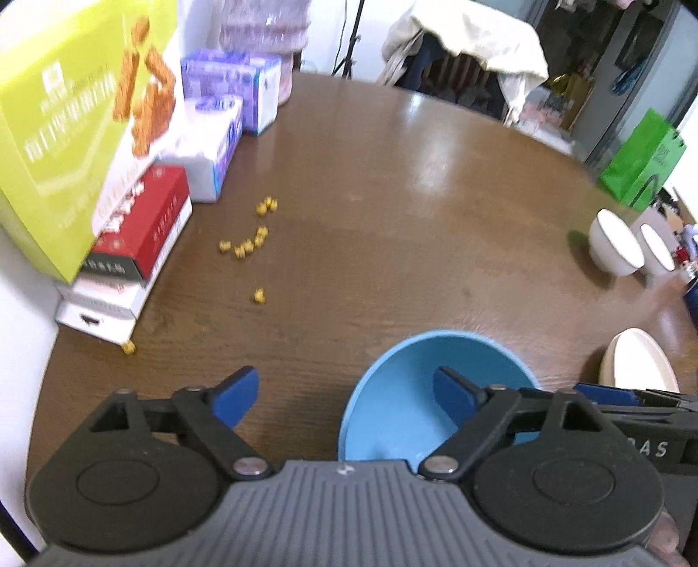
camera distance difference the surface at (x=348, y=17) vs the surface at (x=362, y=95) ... 660 millimeters
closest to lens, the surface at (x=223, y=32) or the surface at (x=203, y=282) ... the surface at (x=203, y=282)
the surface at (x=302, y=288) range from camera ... 295 millimeters
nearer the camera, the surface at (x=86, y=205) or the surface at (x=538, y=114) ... the surface at (x=86, y=205)
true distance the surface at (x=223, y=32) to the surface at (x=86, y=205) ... 350 millimeters
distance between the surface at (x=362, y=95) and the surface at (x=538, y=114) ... 3621 millimeters
